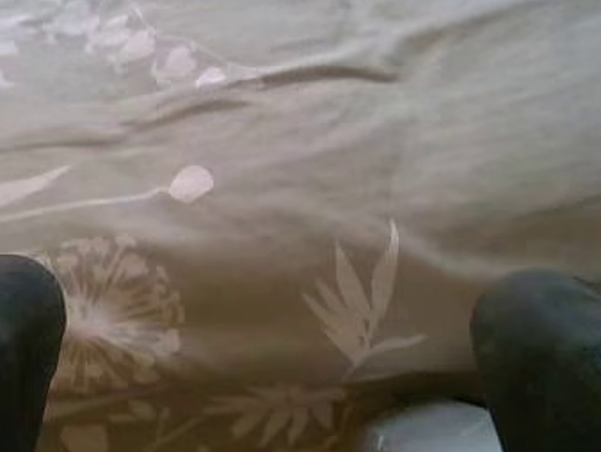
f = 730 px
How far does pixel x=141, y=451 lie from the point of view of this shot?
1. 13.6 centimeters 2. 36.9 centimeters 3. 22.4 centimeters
2. 36.9 centimeters
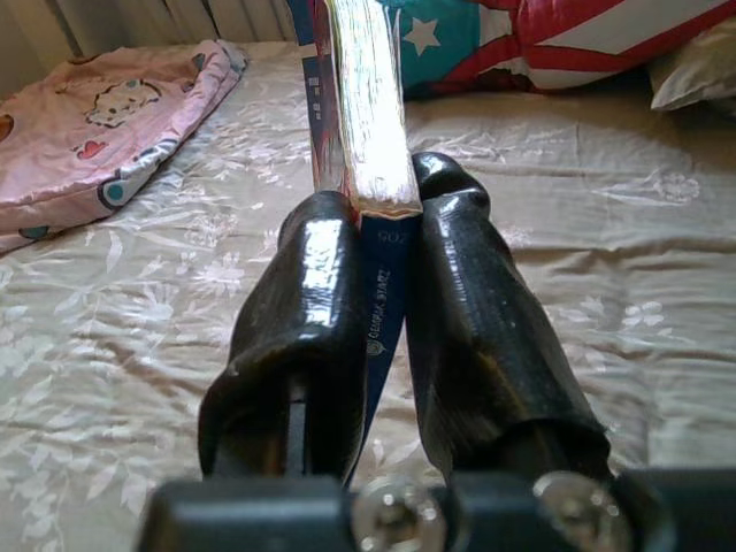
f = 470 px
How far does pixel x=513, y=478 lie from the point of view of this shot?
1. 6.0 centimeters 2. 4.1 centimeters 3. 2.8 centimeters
1. 6.0 centimeters
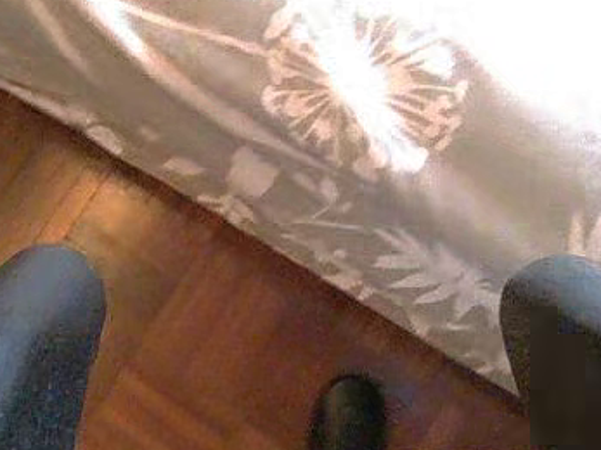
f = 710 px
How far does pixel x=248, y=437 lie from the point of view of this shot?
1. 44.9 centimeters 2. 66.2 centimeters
2. 66.2 centimeters
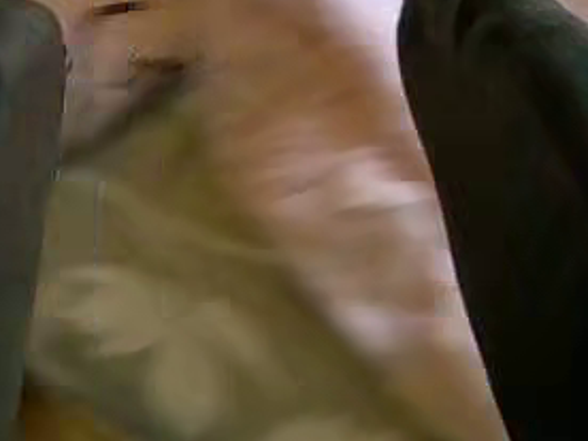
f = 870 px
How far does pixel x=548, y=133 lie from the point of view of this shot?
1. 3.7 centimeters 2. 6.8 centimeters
2. 6.8 centimeters
